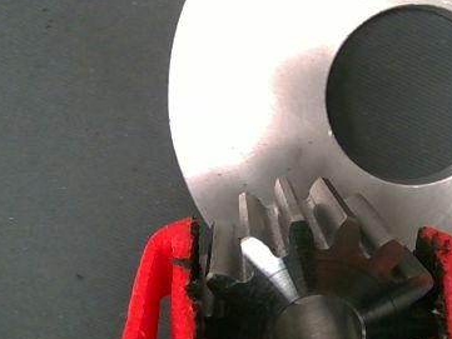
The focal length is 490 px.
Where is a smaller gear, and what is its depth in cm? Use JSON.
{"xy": [313, 325], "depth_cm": 7.7}
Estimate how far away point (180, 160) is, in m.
0.146
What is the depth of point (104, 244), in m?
0.152
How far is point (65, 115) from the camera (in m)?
0.147
